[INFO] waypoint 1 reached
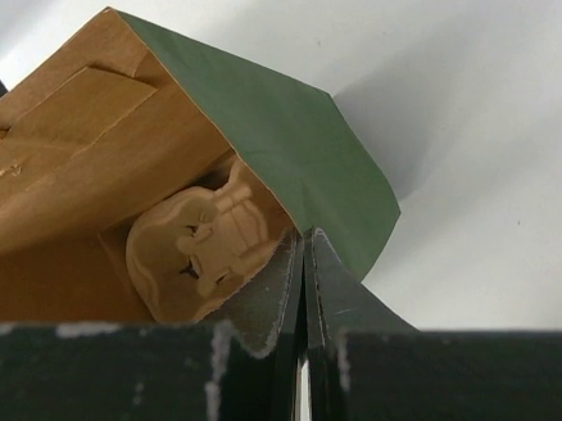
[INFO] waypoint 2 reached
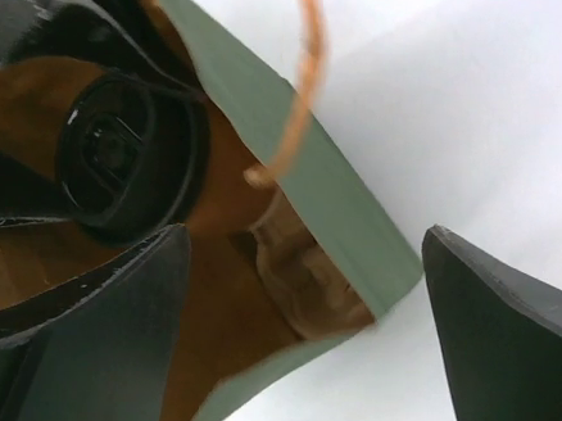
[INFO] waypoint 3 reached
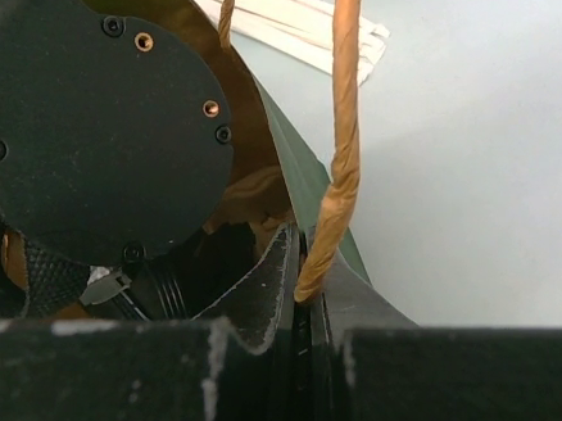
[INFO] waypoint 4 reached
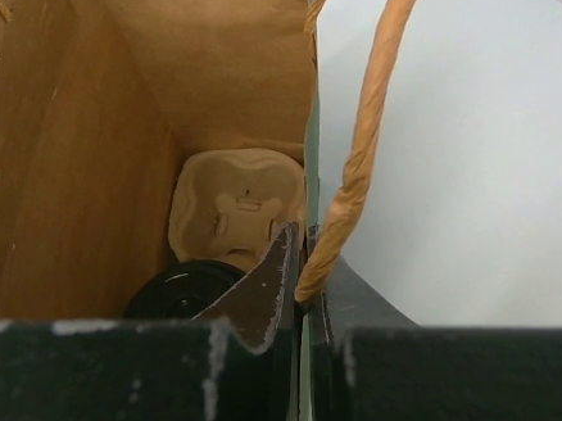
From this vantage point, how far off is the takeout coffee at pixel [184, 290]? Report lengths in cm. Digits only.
32.5
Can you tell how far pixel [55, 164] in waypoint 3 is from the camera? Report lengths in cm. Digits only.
10.8
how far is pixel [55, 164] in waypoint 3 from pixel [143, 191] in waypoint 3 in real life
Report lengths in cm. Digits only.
2.0
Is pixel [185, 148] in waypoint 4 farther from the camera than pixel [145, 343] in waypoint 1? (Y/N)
Y
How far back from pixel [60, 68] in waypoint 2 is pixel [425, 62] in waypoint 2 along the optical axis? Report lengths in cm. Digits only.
19.9
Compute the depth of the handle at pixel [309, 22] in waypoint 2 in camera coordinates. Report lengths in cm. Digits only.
47.8
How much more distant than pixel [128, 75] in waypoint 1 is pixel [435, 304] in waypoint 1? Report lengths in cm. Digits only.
21.9
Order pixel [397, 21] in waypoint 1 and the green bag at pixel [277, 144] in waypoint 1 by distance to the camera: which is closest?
green bag at pixel [277, 144] in waypoint 1
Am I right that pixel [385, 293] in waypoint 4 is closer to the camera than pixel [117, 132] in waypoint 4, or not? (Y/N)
N
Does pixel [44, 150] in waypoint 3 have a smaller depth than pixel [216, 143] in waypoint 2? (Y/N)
Y
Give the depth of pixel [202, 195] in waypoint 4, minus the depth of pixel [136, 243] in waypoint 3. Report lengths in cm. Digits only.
27.7
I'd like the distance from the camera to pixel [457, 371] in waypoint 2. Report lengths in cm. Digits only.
11.9
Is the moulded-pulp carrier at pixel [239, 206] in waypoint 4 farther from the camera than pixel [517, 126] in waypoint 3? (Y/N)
N
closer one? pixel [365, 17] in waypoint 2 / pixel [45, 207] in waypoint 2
pixel [45, 207] in waypoint 2
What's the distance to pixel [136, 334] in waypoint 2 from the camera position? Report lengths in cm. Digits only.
11.0
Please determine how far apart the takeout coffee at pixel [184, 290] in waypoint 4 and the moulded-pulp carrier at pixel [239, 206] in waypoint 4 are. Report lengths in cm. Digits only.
9.7
